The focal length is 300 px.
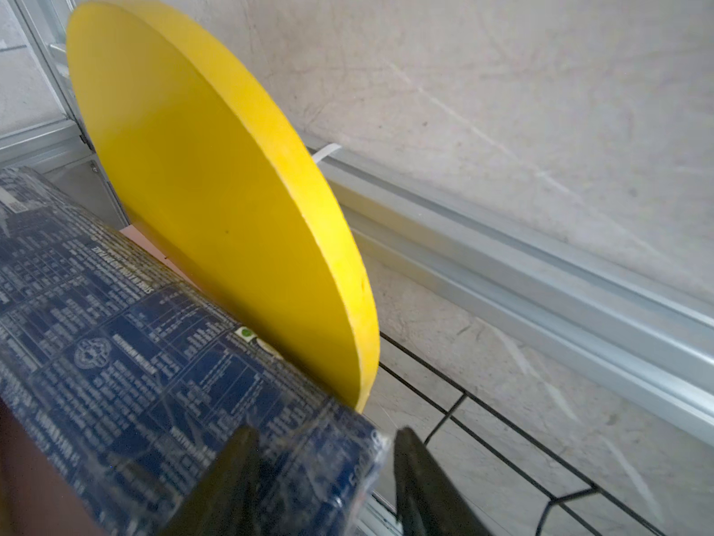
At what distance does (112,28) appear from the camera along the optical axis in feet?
0.270

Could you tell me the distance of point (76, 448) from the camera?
0.295 ft

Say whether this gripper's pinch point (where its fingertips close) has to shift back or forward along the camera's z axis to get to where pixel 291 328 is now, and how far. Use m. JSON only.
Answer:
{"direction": "forward", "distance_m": 0.026}

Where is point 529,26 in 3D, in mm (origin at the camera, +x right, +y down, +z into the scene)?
(54, -72, 102)

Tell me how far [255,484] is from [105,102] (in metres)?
0.146

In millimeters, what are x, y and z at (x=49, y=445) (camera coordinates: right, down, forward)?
(-103, 56, 90)

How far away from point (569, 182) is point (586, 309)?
4.4cm

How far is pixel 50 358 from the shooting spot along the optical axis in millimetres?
104

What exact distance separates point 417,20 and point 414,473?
0.464ft

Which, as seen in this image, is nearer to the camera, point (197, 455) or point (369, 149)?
point (197, 455)

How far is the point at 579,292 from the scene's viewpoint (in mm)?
113

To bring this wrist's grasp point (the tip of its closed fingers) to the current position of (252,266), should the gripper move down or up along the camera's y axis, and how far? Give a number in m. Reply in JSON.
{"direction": "up", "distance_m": 0.051}

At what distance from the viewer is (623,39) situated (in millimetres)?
95

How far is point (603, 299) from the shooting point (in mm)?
112

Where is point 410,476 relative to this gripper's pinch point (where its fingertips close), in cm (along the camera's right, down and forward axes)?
(2.5, 0.1, -1.3)

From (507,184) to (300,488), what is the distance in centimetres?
13.2

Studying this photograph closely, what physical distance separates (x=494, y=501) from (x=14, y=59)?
56.5 cm

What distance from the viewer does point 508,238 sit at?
0.425 feet

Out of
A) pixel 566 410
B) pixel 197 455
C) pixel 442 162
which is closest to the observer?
pixel 197 455

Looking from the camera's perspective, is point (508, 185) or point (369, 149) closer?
point (508, 185)

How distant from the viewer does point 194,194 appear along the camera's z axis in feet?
0.360

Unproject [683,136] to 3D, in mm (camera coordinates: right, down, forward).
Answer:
(96, -37, 100)

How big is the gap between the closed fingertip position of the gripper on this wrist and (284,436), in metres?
0.015

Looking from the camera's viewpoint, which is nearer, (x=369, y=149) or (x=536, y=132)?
(x=536, y=132)

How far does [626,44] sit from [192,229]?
0.535 feet

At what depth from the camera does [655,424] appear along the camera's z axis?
0.163 meters

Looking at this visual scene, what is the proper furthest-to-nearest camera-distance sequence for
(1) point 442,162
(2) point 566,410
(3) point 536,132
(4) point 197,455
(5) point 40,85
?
(5) point 40,85 > (2) point 566,410 > (1) point 442,162 > (3) point 536,132 > (4) point 197,455
